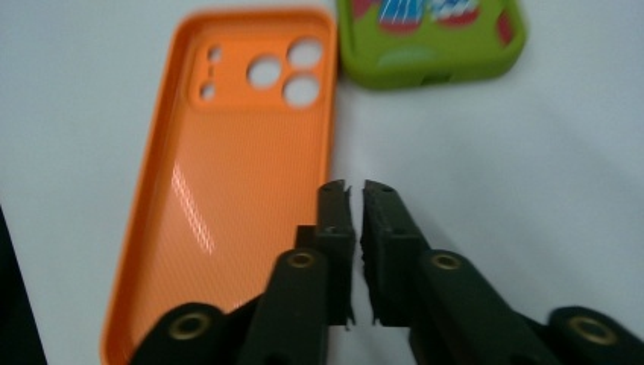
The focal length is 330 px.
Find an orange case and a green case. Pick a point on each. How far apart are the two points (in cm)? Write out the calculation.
Orange case: pixel (236, 163), depth ≈ 13.9 cm
Green case: pixel (415, 41), depth ≈ 13.5 cm
Offset in the image plane ≈ 9.0 cm
Depth offset = 13.9 − 13.5 = 0.4 cm
Straight-line distance = √(offset in the image plane² + depth offset²) = √(9.0² + 0.4²) = 9.0 cm
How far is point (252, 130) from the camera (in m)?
0.142
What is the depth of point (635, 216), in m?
0.114
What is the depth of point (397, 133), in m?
0.135
